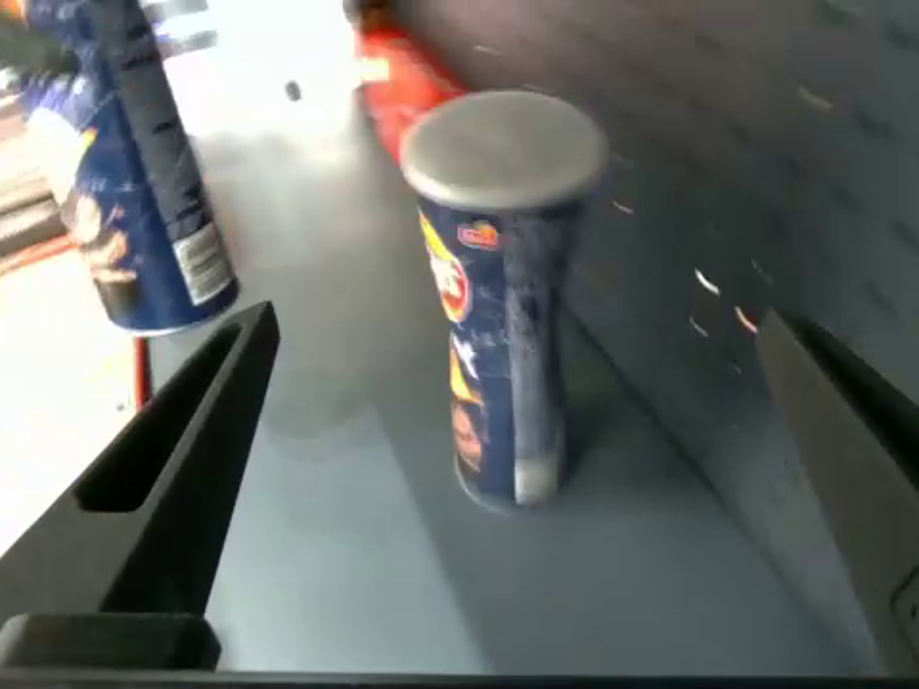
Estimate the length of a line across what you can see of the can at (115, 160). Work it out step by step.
True size ≈ 5.7 cm
Endpoints: (49, 183), (185, 137)
Size in the image = √((185 − 49)² + (183 − 137)²) = 144 px
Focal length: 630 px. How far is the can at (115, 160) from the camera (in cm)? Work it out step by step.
Distance = focal length × true size ÷ size in the image = 630 × 5.7 ÷ 144 = 24.9 cm
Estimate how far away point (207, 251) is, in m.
0.29
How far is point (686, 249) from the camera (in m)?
0.29
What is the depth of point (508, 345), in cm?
26.2
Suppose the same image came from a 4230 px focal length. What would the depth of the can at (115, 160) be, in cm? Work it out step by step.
Distance = focal length × true size ÷ size in the image = 4230 × 5.7 ÷ 144 = 167.4 cm
